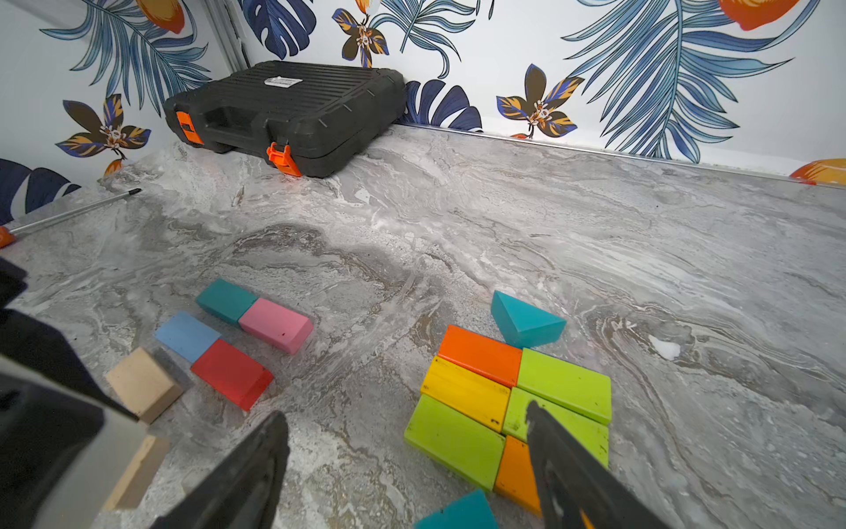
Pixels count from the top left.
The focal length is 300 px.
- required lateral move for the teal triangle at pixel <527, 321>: right
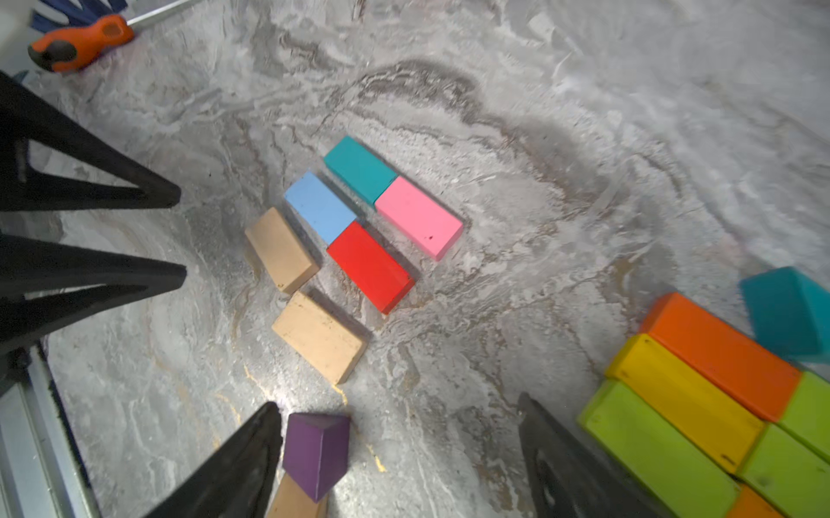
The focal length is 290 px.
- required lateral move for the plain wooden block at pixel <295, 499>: left
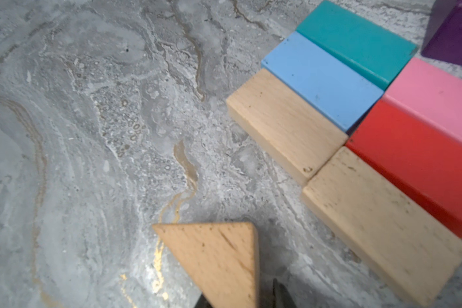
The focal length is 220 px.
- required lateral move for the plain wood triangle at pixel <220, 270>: left
